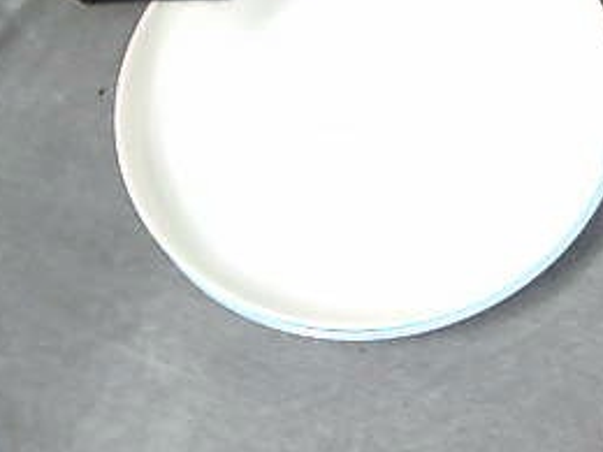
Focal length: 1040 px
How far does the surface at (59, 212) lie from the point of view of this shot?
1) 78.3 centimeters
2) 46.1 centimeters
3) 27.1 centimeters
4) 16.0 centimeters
2
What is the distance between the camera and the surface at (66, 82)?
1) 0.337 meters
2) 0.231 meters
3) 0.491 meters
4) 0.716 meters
3
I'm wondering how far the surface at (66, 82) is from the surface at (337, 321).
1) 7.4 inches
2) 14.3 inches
1
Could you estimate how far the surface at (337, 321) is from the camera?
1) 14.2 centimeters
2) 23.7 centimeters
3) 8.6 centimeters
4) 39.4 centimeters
4
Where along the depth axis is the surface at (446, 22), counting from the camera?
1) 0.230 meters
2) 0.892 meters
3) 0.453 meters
3
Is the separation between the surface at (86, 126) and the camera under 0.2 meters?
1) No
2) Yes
1
